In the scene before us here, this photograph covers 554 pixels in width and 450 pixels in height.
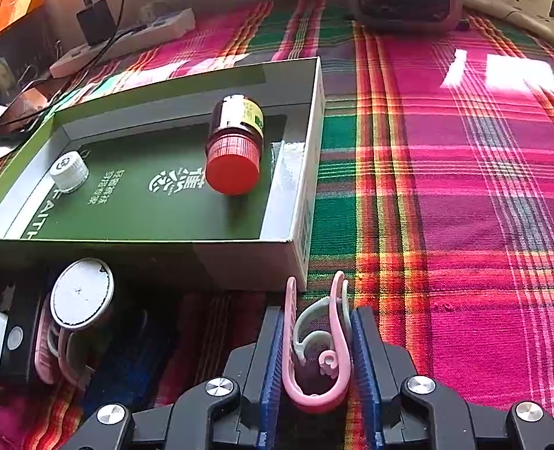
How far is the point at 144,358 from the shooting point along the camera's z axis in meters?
0.137

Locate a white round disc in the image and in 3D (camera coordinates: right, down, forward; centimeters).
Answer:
[81, 291], at (-8.3, 2.8, 13.4)

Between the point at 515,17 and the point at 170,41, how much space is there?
0.453 meters

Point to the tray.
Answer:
(300, 222)

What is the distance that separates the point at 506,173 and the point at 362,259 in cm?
10.0

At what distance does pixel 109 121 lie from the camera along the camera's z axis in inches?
10.76

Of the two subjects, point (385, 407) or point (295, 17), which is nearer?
point (385, 407)

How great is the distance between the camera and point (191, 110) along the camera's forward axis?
25.4 centimetres

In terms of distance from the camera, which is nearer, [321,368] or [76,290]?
[321,368]

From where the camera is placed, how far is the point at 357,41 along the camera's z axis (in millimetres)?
312

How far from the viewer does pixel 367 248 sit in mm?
156

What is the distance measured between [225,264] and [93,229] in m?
0.116

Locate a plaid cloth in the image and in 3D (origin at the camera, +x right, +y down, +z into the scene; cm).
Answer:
(492, 217), at (10.4, -0.4, 15.1)

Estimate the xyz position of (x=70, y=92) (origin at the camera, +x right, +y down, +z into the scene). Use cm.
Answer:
(-28.8, -17.9, 40.9)

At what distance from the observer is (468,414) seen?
0.206 feet

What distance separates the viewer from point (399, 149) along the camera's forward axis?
7.73 inches

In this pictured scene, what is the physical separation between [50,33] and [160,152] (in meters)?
0.640

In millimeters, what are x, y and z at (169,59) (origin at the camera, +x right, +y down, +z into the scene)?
(-132, -195, 380)

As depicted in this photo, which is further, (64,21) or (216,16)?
(64,21)

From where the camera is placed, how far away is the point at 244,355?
9.5 centimetres
